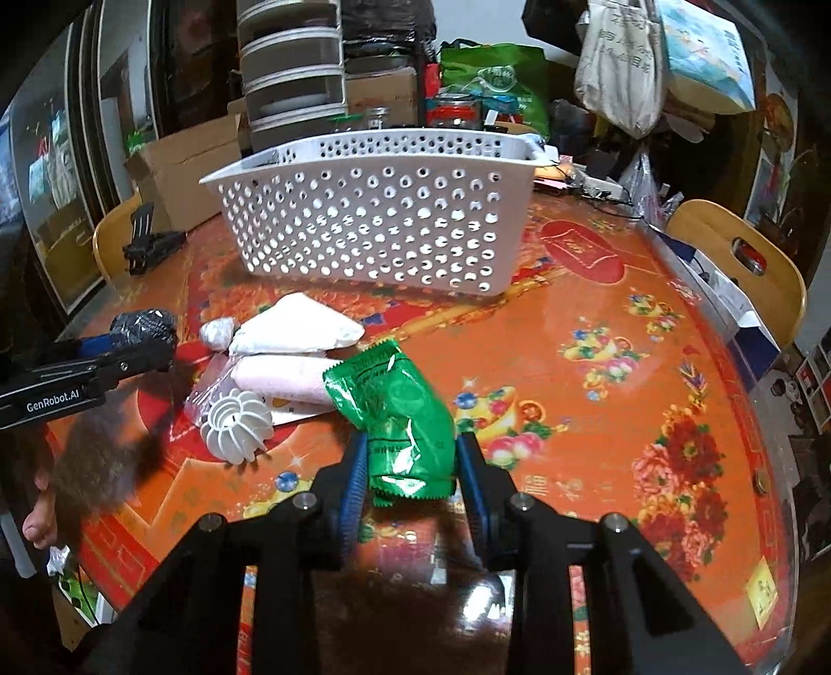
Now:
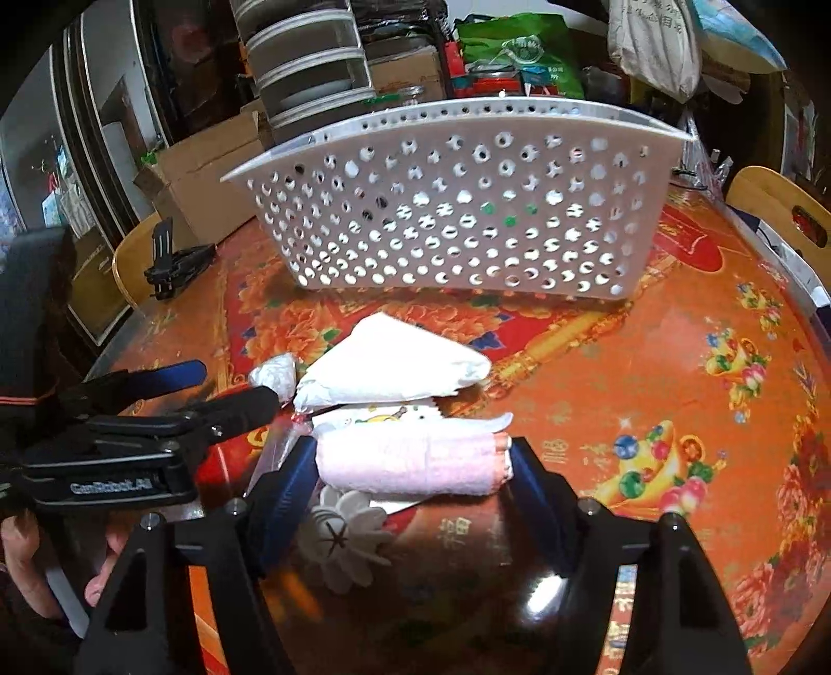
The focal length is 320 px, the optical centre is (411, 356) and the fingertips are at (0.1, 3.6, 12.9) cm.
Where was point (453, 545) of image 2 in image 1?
[317, 449]
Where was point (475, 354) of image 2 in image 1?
[358, 325]
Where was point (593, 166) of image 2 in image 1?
[454, 190]
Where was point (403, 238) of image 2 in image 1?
[321, 239]
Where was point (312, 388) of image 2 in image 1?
[242, 339]
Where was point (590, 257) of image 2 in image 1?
[457, 260]
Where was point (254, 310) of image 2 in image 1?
[210, 288]
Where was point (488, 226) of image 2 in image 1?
[379, 234]
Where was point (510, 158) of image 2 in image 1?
[393, 184]
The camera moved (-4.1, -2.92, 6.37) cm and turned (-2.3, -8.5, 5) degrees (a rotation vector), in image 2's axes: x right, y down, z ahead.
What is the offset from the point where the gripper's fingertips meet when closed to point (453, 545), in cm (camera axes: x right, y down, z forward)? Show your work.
Same point in image 1: (317, 449)
Lens distortion: too large to triangulate
Depth: about 11.9 cm
Right of the camera: about 1.8 cm
Down from the camera: about 8.1 cm
Offset = (right, down, depth) - fingertips = (1.8, 8.1, 11.9) - (0.1, 3.6, 12.9) = (1.7, 4.5, -1.0) cm
Would closing now pinch that exact spot? no
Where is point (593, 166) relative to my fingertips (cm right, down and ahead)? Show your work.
Same point in image 1: (454, 190)
Lens distortion: too large to triangulate
Depth: about 11.3 cm
Right of the camera: about 8.6 cm
Down from the camera: about -9.0 cm
Offset = (right, down, depth) - fingertips = (8.6, -9.0, 11.3) - (0.1, 3.6, 12.9) = (8.5, -12.6, -1.6) cm
Would closing now pinch that exact spot? no
